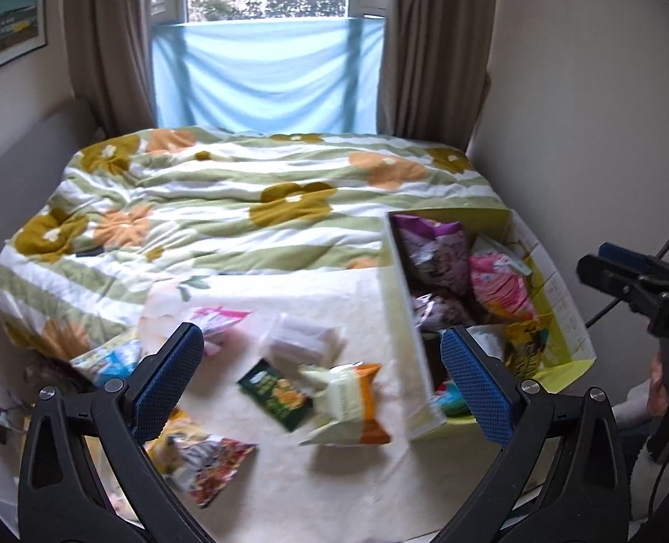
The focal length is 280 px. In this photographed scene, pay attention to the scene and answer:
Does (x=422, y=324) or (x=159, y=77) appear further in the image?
(x=159, y=77)

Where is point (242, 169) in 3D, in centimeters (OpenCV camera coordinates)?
(-32.8, -36.4, 92.6)

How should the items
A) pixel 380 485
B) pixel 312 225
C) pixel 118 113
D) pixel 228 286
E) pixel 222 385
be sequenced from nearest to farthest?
1. pixel 380 485
2. pixel 222 385
3. pixel 228 286
4. pixel 312 225
5. pixel 118 113

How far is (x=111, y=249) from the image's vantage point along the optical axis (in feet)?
2.227

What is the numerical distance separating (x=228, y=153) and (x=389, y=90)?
0.763 metres

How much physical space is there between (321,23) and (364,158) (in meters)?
0.746

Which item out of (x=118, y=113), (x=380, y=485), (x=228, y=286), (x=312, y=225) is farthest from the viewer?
(x=118, y=113)

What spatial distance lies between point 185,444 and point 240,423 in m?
0.088

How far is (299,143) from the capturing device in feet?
3.592

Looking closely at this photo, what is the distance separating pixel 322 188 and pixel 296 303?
574 mm

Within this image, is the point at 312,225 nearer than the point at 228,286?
No

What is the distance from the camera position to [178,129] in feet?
3.336

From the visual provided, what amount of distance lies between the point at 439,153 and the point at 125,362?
135.2cm

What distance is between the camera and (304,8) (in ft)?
2.957

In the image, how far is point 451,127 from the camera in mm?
1228

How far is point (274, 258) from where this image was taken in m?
0.715

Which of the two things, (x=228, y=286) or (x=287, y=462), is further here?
(x=228, y=286)

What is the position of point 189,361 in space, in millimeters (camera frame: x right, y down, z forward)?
(-55, 36, 95)

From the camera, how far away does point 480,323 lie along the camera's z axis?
13.61 inches

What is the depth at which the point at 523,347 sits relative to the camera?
0.297 meters

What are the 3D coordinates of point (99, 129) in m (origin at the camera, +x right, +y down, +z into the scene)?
(-1.218, -0.710, 0.941)

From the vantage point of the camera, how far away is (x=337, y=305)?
439 mm

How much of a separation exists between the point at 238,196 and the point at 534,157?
1.098m
